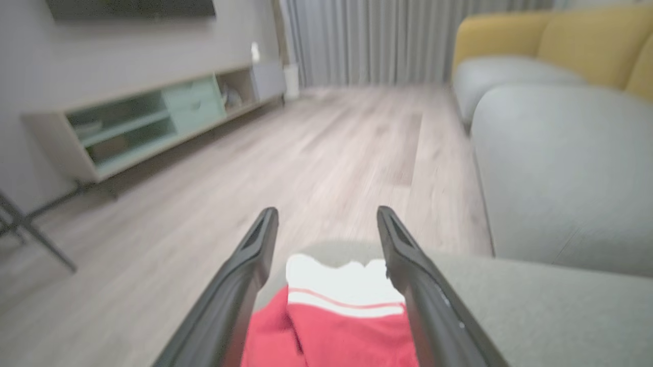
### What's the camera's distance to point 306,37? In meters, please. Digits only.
3.31

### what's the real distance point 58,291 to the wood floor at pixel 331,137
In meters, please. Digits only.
1.56

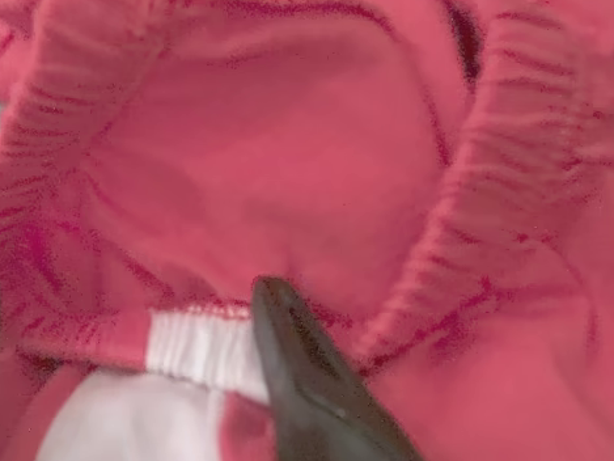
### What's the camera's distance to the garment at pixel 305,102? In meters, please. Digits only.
0.10

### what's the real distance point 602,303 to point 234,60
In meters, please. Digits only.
0.07

